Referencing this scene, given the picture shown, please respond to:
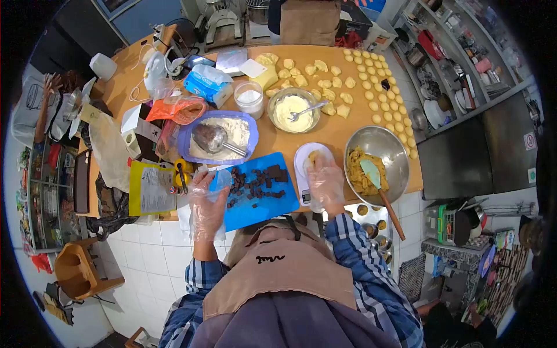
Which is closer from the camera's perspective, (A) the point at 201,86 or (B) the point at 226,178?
(B) the point at 226,178

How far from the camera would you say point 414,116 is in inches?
51.96

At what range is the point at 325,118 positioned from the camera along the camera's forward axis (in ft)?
2.00

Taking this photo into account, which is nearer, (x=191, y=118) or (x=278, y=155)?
(x=191, y=118)

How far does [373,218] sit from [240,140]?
760mm

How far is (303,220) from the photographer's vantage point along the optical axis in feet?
4.15

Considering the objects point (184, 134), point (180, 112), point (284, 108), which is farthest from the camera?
point (284, 108)

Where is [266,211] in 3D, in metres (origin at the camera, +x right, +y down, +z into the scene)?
(-0.040, 0.113, 0.558)

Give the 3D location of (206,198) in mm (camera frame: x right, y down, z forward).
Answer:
(-144, 47, 335)

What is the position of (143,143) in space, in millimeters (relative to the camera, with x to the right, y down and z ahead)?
(-405, -95, 415)

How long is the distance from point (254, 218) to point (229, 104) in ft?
1.41

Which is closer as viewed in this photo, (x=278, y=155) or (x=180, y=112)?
(x=180, y=112)

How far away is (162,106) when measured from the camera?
15.58 inches

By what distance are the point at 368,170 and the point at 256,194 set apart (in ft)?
1.25

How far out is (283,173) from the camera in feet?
1.91

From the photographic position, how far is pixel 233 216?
0.54 meters

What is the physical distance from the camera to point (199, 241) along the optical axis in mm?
311

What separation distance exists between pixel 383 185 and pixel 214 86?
674 mm

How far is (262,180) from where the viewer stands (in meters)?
0.57

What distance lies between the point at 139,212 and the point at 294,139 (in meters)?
0.55

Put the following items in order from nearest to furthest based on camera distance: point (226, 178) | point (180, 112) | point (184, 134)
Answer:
point (226, 178), point (180, 112), point (184, 134)

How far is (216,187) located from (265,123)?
0.35m

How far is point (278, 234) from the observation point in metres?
0.47
